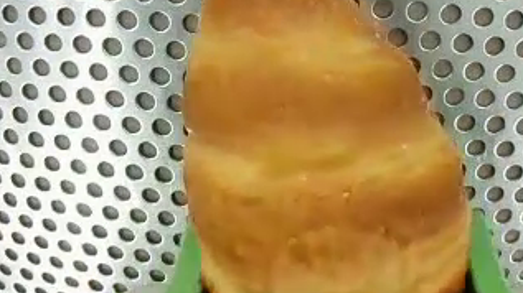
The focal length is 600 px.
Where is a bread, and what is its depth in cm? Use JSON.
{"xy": [327, 199], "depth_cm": 10.1}
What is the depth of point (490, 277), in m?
0.114
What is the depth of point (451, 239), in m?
0.112
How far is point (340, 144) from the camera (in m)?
0.103
